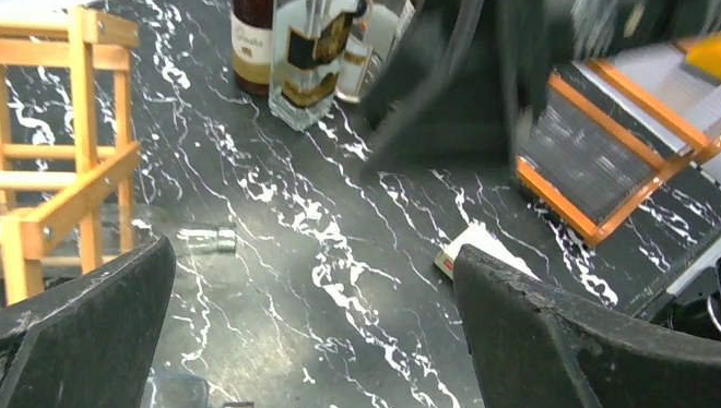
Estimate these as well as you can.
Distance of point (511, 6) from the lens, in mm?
188 millimeters
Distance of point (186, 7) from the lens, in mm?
641 millimeters
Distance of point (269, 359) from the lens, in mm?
429 millimeters
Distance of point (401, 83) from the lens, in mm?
316 millimeters
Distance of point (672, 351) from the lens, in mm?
69 millimeters
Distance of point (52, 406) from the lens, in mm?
78 millimeters
